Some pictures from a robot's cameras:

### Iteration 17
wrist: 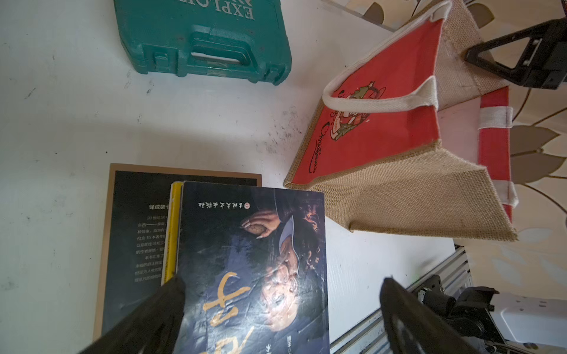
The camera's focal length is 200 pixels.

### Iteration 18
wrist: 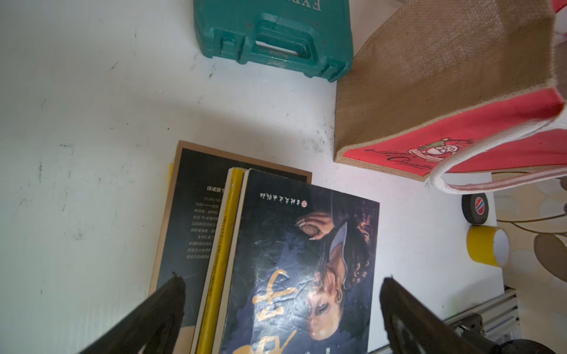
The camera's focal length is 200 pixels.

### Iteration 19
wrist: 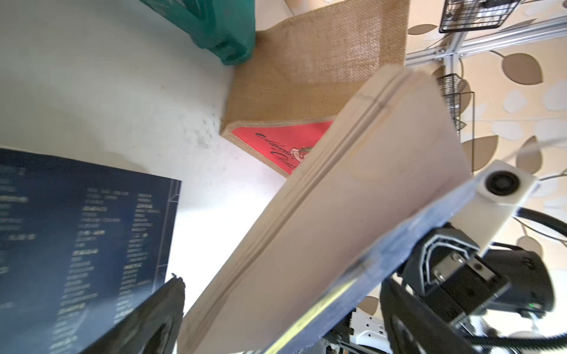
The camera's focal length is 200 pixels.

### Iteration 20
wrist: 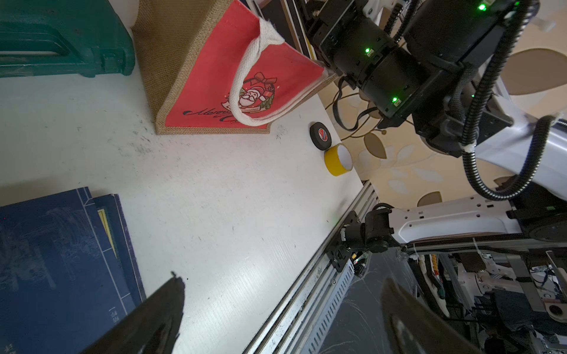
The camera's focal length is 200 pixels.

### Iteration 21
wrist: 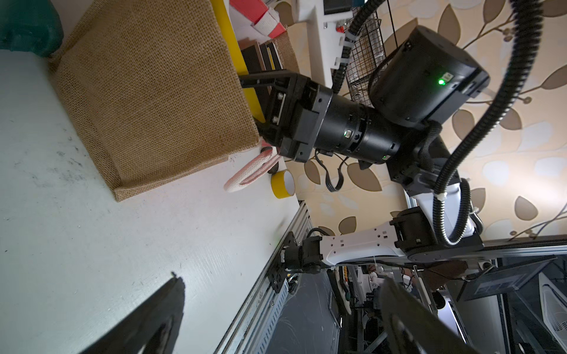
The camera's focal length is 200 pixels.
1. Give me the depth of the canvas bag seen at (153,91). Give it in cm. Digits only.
19
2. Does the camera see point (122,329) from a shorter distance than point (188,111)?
Yes
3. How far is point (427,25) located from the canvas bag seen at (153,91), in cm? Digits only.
74
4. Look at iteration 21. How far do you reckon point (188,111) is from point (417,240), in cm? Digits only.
43
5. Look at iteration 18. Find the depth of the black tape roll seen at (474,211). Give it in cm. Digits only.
49
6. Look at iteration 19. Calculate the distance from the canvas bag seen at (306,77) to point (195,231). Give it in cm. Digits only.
26
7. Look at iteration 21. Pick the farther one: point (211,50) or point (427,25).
point (427,25)
